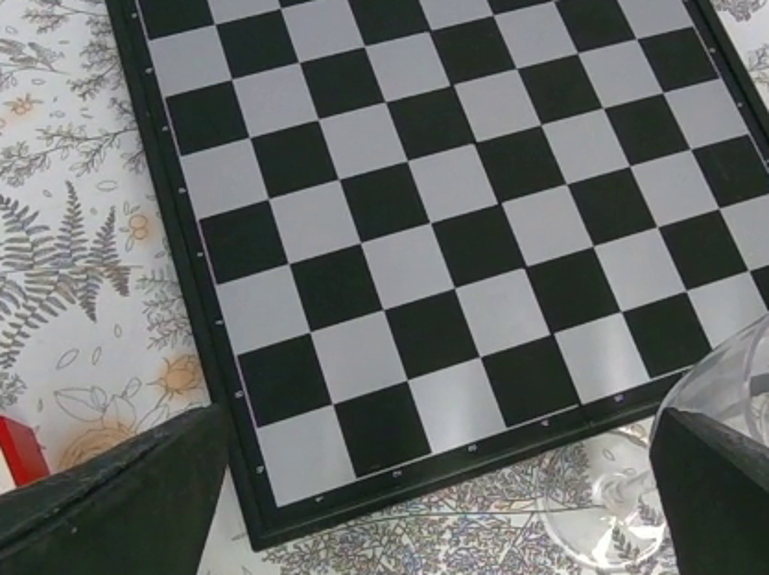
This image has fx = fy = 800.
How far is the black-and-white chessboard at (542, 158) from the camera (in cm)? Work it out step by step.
Physical span ≈ 31.3 cm
Edge pixels: (176, 259), (757, 99)
Span in the image = √((757 - 176)² + (259 - 99)²) = 603 px
Distance = focal length · physical span / span in the image = 800 · 31.3 / 603 = 41.5 cm
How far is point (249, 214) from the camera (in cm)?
38.3
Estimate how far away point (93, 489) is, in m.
0.100
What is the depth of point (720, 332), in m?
0.383
